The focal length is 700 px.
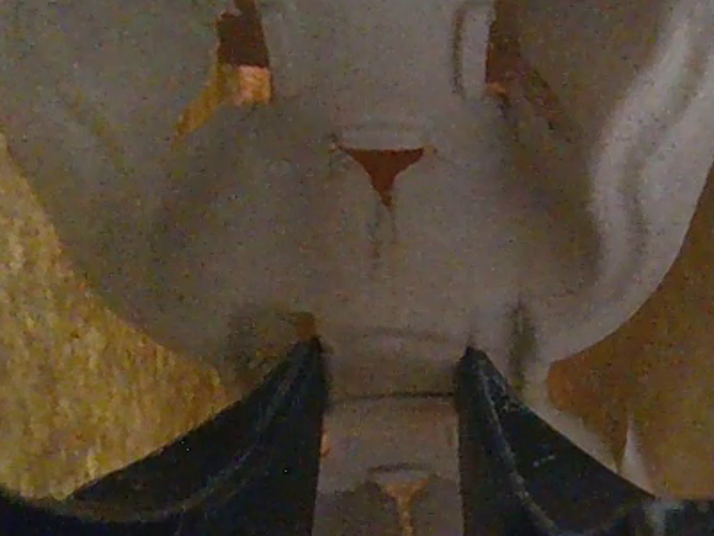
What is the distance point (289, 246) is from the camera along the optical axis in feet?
0.462

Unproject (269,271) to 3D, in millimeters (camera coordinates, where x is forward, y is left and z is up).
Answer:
(140, 17, -1)

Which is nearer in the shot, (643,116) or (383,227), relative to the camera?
(643,116)

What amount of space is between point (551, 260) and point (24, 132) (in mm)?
95

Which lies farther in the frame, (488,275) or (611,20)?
(488,275)

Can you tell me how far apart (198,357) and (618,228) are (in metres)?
0.084

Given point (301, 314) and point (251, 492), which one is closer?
point (251, 492)

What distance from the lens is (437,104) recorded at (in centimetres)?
13.5

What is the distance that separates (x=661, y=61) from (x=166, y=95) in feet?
0.279

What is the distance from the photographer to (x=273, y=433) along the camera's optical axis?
95 millimetres

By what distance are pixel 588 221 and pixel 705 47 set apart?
0.036 metres

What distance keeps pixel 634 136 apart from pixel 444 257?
0.145ft

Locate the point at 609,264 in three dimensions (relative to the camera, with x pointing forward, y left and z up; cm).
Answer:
(12.4, -4.6, 0.1)

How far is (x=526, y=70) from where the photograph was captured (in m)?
0.128

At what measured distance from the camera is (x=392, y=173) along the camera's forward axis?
140 millimetres

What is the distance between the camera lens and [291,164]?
5.58 inches

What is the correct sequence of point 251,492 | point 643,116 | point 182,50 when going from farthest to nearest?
1. point 182,50
2. point 643,116
3. point 251,492

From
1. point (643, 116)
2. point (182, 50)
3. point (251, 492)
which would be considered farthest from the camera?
point (182, 50)

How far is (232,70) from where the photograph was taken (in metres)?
0.137

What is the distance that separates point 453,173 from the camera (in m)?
0.140

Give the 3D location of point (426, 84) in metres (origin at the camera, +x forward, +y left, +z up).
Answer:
(0.133, -0.013, 0.035)

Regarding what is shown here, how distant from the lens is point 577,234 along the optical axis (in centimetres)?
12.8
